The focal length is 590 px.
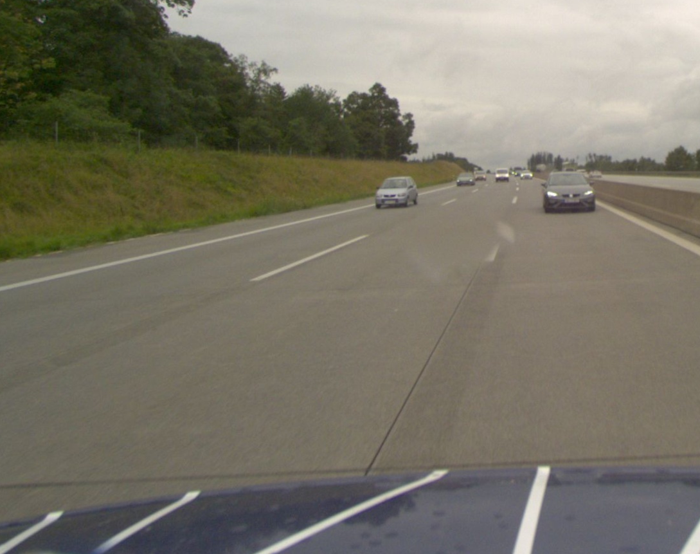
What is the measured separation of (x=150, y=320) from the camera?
28.0ft

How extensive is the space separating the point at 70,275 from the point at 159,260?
67.9 inches

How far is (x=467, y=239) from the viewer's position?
14160 mm

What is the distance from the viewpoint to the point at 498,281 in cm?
867

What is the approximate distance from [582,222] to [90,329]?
12113mm

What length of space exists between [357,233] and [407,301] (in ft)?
31.7

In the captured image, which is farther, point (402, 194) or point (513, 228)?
point (402, 194)

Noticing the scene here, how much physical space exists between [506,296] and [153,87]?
41.5m

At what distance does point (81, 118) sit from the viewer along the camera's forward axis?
3545 centimetres

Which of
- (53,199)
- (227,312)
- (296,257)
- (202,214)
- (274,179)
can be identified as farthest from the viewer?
(274,179)

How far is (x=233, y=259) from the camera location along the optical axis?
13.9 m

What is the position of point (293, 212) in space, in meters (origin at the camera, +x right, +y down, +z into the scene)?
(-2.24, -3.12, 29.77)

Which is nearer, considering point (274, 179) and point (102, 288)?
point (102, 288)

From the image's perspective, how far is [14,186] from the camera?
2400 cm

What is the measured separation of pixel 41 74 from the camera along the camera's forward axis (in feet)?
141

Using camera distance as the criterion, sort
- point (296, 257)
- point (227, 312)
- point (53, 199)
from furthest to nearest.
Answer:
point (53, 199) > point (296, 257) > point (227, 312)

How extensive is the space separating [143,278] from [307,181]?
1405 inches

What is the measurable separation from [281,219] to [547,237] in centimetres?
1431

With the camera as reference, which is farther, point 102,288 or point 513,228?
point 513,228

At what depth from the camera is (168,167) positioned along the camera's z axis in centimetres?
3324

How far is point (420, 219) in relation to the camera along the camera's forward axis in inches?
827

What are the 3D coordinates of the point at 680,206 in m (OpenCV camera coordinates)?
(7.65, -1.46, 12.19)

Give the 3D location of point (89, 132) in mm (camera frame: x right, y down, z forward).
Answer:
(-13444, -8332, 37880)
